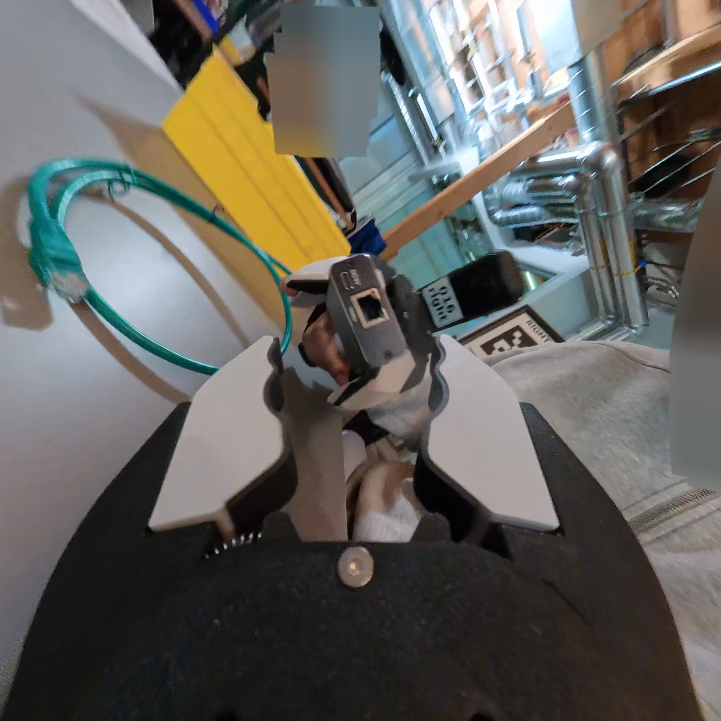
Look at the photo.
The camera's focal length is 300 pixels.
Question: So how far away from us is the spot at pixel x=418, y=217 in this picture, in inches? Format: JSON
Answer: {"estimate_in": 109.6}

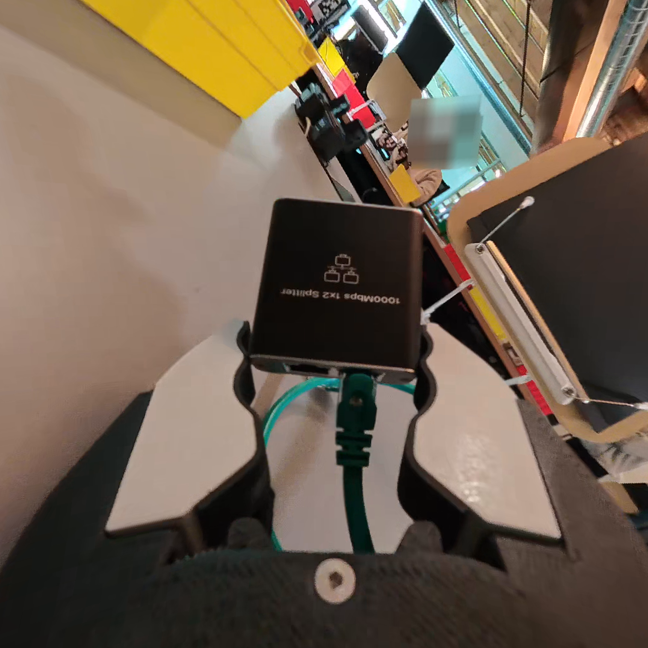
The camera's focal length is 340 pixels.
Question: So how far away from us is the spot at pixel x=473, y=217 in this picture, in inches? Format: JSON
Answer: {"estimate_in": 16.7}

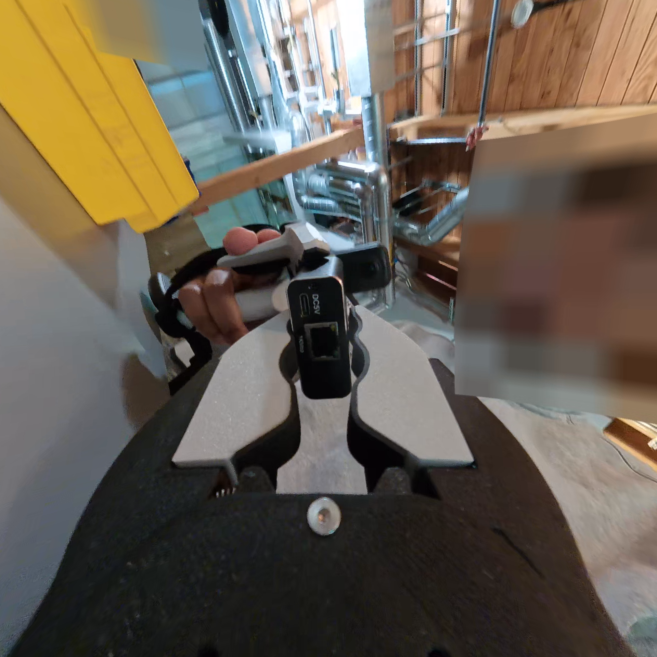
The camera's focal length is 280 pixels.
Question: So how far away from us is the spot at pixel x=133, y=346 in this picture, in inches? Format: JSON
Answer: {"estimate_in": 7.9}

